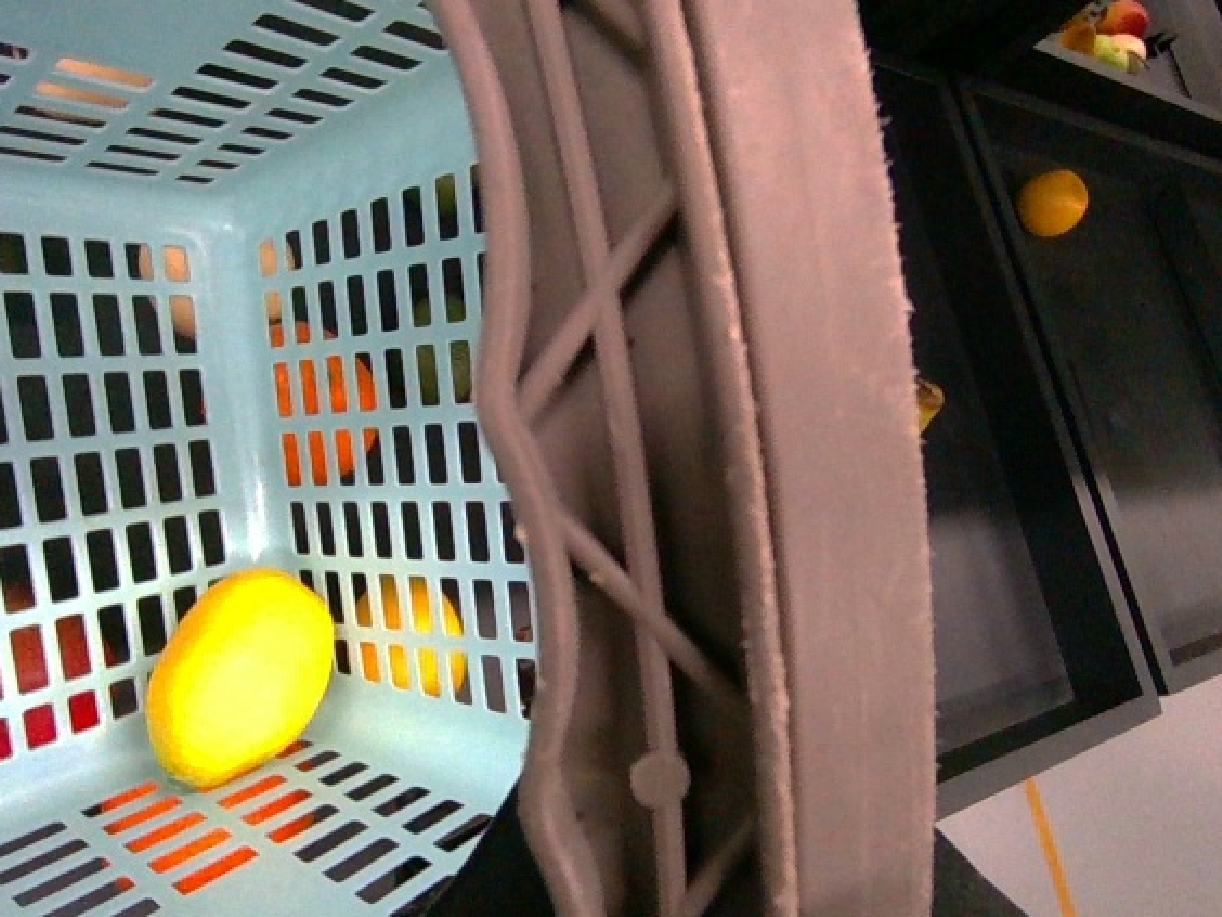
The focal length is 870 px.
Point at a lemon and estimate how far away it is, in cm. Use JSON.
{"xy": [1043, 200], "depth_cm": 106.1}
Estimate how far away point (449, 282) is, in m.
0.273
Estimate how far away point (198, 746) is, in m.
0.282
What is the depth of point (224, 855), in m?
0.260
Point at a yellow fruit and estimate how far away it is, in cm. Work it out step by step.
Position in the image: (243, 673)
Endpoints: (174, 638), (305, 726)
Size in pixels = sqrt((305 - 174)^2 + (726 - 638)^2) = 158 px
Actual size ≈ 5.4 cm
Distance from the camera = focal length * actual size / size in pixels = 870 * 5.4 / 158 = 29.7 cm
